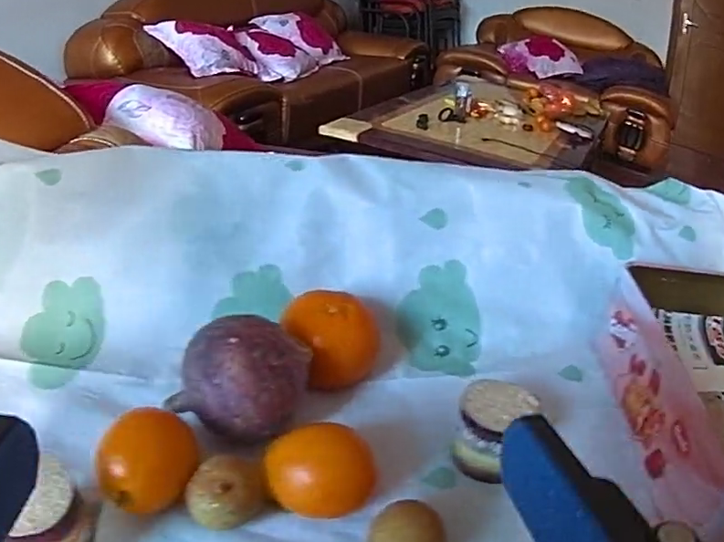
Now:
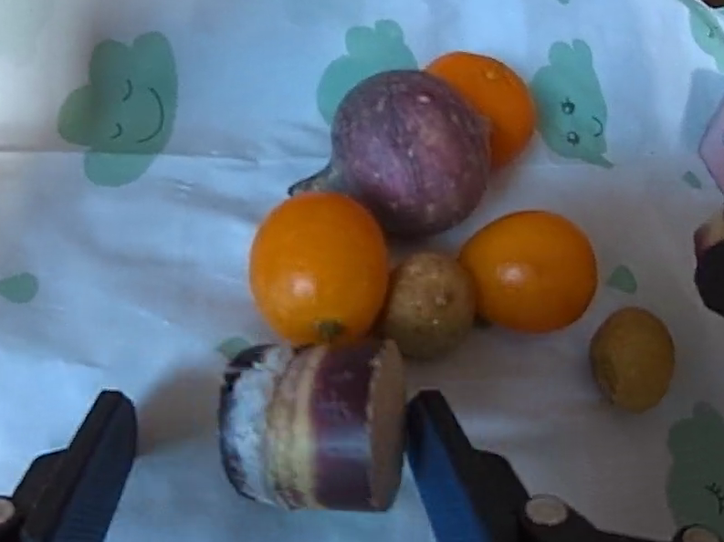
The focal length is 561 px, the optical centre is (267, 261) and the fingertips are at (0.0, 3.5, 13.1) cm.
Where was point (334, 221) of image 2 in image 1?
[151, 428]
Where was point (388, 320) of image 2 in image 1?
[185, 499]
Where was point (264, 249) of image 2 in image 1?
[105, 443]
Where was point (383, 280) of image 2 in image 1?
[186, 471]
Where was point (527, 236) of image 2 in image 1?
[307, 444]
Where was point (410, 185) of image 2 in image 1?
[219, 404]
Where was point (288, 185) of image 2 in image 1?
[164, 399]
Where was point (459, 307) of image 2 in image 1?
[238, 495]
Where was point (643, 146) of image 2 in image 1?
[523, 348]
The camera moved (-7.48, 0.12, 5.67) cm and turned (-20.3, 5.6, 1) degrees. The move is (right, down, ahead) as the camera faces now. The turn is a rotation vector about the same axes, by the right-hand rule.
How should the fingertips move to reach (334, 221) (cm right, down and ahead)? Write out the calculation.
Same point in image 1: (151, 428)
Lens distortion: small
With the camera's turn undone = (151, 428) rotated by (20.3, -5.6, -1) degrees = (99, 228)
Shift in x = 99 - 334 = -235 px
Pixels from centre = 99 - 267 = -168 px
Depth = (focal length × move right - pixels from centre × move ahead) / shift = (561 × (-7.48) - (-168) × 5.67) / (-235) = (-4196.28 - (-952.56)) / (-235) = -3243.72 / (-235) = 13.8 cm
Right of the camera = (x - centre x) × depth / focal length = (334 - 267) × 13.8 / 561 = 1.6 cm
Down from the camera = (y - centre y) × depth / focal length = (221 - 261) × 13.8 / 561 = -1.0 cm
From the fingertips = (right, down, depth) - fingertips = (1.6, -1.0, 13.8) - (0.0, 3.5, 13.1) = (1.6, -4.5, 0.7) cm
Is that point where the fingertips would close? no
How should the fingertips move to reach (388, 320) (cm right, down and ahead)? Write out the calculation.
Same point in image 1: (185, 499)
Lens distortion: noticeable, but triangulation still works here
With the camera's turn undone = (185, 499) rotated by (20.3, -5.6, -1) degrees = (139, 291)
Shift in x = 139 - 388 = -249 px
Pixels from centre = 139 - 267 = -128 px
Depth = (focal length × move right - pixels from centre × move ahead) / shift = (561 × (-7.48) - (-128) × 5.67) / (-249) = (-4196.28 - (-725.76)) / (-249) = -3470.52 / (-249) = 13.9 cm
Right of the camera = (x - centre x) × depth / focal length = (388 - 267) × 13.9 / 561 = 3.0 cm
Down from the camera = (y - centre y) × depth / focal length = (320 - 261) × 13.9 / 561 = 1.5 cm
From the fingertips = (right, down, depth) - fingertips = (3.0, 1.5, 13.9) - (0.0, 3.5, 13.1) = (3.0, -2.0, 0.8) cm
Is that point where the fingertips would close? maybe
